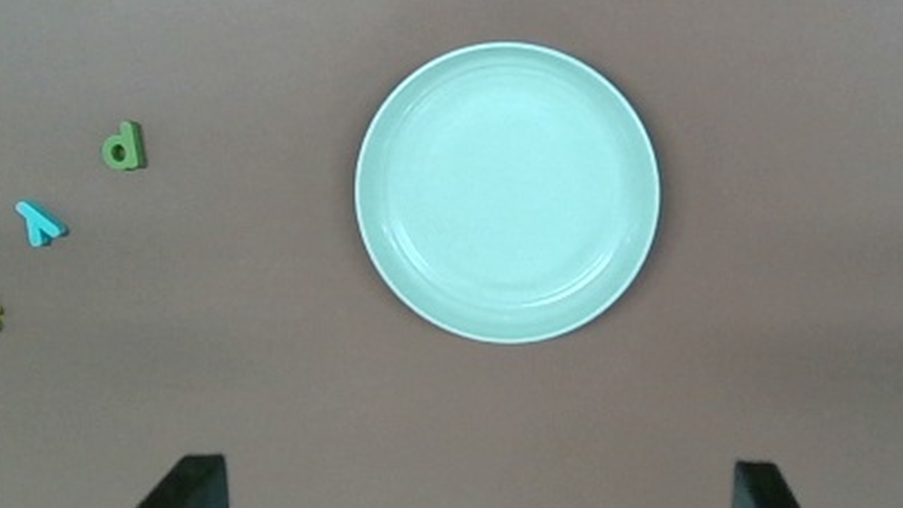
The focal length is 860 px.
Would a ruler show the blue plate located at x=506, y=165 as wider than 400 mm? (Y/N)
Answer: N
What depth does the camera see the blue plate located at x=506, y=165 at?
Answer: 0.573 m
